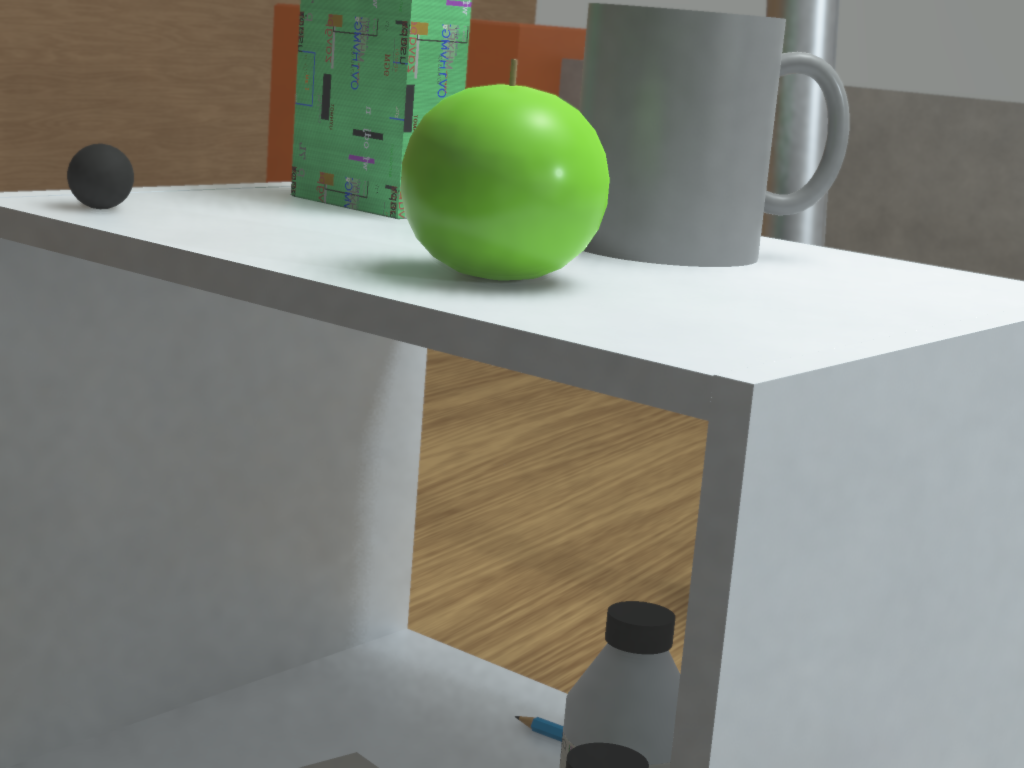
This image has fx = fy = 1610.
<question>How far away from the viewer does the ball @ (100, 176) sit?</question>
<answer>roughly 72.3 centimeters</answer>
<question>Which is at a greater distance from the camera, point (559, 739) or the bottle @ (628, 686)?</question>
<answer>point (559, 739)</answer>
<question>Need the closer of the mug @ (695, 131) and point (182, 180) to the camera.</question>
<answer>the mug @ (695, 131)</answer>
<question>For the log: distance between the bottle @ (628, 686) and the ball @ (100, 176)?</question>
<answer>roughly 32.6 centimeters</answer>
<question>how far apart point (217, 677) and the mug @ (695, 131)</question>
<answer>roughly 43.4 centimeters</answer>
